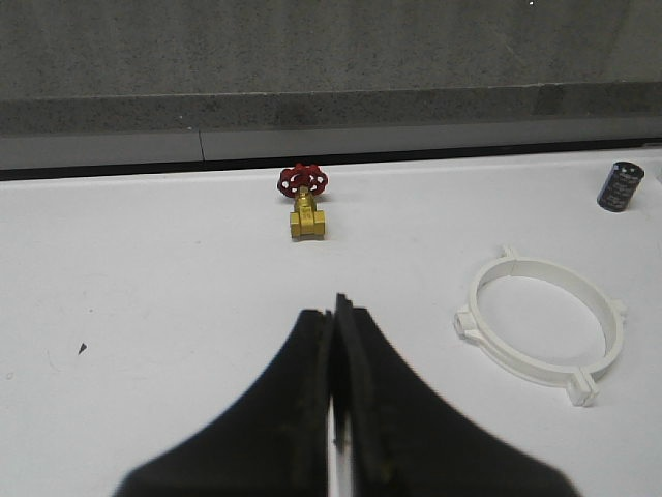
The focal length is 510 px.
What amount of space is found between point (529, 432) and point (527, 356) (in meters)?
0.055

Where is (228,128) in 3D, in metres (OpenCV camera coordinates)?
(-0.110, -0.103, 0.540)

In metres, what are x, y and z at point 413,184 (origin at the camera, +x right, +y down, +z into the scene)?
(0.091, -0.045, 0.567)

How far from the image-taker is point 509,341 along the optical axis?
41.7cm

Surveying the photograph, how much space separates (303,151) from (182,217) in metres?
0.159

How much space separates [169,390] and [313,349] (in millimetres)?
314

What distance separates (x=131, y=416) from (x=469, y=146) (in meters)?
0.457

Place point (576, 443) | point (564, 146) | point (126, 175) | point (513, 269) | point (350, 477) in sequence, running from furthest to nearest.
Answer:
point (564, 146) → point (126, 175) → point (513, 269) → point (576, 443) → point (350, 477)

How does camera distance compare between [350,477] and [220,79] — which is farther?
[220,79]

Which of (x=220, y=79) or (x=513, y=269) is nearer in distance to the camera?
(x=513, y=269)

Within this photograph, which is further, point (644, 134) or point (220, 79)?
point (644, 134)

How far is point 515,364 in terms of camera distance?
0.391 m

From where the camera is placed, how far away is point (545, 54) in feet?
1.934

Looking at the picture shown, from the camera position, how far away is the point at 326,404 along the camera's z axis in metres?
0.082

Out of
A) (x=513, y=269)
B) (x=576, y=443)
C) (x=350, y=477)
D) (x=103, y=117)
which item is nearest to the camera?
(x=350, y=477)

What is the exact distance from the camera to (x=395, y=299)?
0.445 metres

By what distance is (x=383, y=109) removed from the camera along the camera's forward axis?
543 millimetres

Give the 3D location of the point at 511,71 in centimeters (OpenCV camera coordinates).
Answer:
(19.5, -16.7, 55.4)

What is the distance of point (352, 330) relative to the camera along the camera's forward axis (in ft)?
0.351

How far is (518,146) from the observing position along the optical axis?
0.623m

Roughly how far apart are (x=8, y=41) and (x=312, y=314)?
0.634 metres

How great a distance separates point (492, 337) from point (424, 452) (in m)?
0.362

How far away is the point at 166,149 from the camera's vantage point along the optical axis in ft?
1.849
